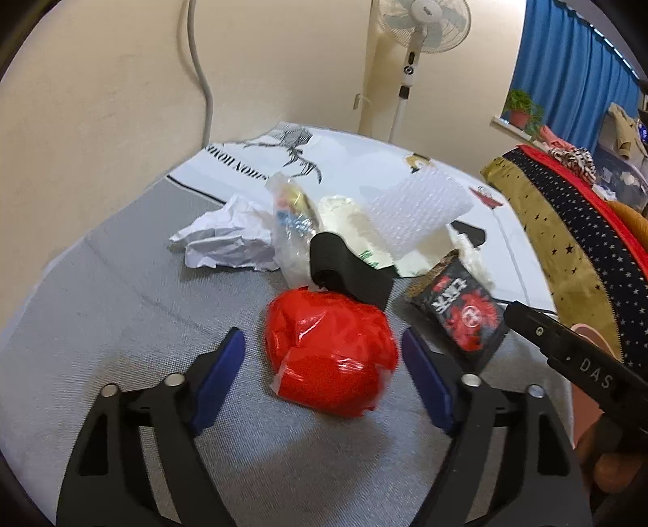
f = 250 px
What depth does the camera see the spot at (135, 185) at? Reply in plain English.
The camera is 7.7 inches from the spot at (135, 185).
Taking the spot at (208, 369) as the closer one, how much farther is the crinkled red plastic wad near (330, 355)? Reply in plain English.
I'd say 1.5 inches.
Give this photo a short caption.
Crumpled packaging on a grey surface
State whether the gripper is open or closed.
Open
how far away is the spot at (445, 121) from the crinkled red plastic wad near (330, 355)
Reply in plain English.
They're about 57.9 inches apart.
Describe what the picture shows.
A black gripper with blue-padded jaws reaches toward a red plastic-wrapped bundle on a grey fabric surface, with crumpled white paper, clear plastic, bubble wrap and a black packet nearby, and a white fan and blue curtain in the background.
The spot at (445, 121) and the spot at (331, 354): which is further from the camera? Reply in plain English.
The spot at (445, 121), by depth.
